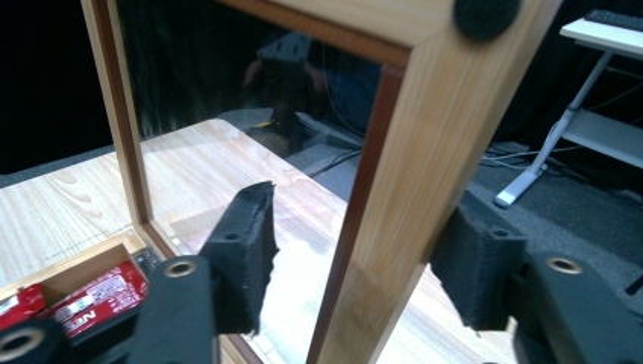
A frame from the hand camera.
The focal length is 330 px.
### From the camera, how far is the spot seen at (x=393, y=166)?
~2.9 inches.

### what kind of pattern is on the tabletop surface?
wood grain

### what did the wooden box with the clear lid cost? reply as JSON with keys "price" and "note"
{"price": null, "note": "can't tell the price from a photo"}

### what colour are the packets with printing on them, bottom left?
mostly red, white lettering

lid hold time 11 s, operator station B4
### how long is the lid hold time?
11 s

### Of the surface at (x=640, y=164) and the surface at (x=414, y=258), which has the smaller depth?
The surface at (x=414, y=258).

